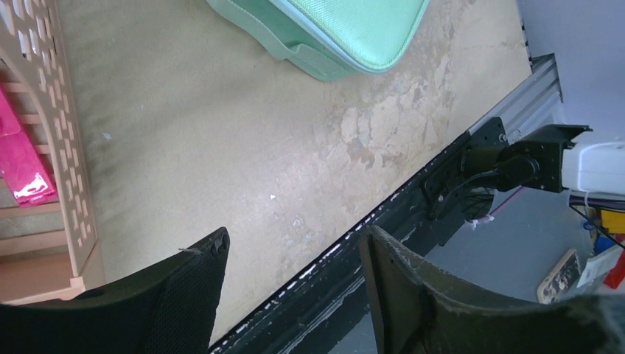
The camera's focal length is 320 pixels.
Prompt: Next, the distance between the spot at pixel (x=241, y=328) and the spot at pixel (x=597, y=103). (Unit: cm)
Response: 70.1

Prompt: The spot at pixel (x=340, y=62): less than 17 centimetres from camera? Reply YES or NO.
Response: NO

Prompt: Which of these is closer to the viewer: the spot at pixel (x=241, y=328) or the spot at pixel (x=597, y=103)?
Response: spot at pixel (x=241, y=328)

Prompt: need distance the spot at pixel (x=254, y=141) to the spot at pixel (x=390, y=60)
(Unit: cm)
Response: 15.7

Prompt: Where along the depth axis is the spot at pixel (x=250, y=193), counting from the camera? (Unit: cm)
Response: 34.0

